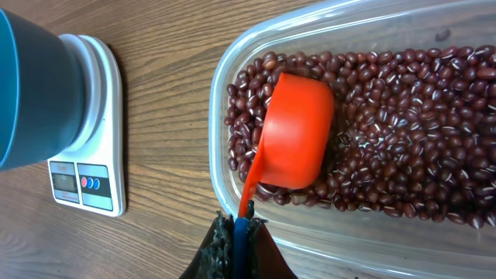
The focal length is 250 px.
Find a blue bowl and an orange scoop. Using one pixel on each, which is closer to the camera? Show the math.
Blue bowl: pixel (42, 84), depth: about 22.3 cm
Orange scoop: pixel (284, 167), depth: about 12.5 cm
Comparison: 12.5 < 22.3
Closer: orange scoop
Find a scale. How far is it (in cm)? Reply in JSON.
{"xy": [85, 169], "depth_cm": 30.8}
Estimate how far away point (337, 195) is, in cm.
15.0
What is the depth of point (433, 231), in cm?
15.2
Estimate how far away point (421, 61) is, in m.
0.14
